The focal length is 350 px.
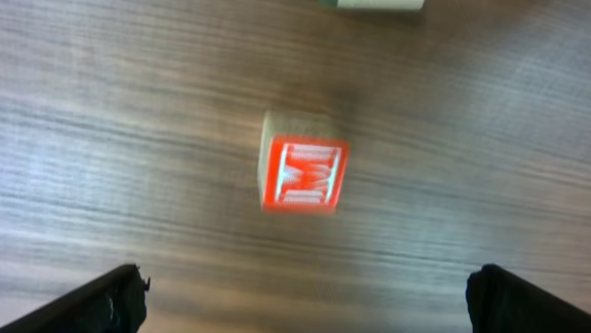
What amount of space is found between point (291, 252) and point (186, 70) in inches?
4.10

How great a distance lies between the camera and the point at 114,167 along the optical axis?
0.492 ft

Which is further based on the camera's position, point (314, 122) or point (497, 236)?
point (497, 236)

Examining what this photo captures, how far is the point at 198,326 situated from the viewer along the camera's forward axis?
197mm

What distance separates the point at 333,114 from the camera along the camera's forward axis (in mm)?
154

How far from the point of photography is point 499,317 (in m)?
0.082

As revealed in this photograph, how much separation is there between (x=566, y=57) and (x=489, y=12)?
0.167 feet

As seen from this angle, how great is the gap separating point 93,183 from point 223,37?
0.084m

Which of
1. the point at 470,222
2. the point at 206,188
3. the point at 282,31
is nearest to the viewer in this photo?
the point at 282,31

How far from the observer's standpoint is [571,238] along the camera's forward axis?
0.705ft

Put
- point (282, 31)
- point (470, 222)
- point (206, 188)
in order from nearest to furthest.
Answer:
point (282, 31) → point (206, 188) → point (470, 222)

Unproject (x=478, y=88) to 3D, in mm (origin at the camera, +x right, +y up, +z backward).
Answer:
(87, 37, -159)

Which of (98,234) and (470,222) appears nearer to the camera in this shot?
(98,234)

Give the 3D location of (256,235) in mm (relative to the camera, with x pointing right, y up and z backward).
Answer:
(-19, -35, -176)

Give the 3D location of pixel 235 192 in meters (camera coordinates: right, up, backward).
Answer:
(-0.028, -0.012, -0.164)

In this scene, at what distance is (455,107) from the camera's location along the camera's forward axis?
162mm

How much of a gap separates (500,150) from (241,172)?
134 mm

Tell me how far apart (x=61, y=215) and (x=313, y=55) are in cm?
13.0

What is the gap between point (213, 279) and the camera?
18.4 centimetres

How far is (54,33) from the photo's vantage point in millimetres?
126

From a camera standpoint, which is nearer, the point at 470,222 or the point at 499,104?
the point at 499,104

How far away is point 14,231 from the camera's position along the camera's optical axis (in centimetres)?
15.6

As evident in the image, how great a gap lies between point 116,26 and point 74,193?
0.242ft
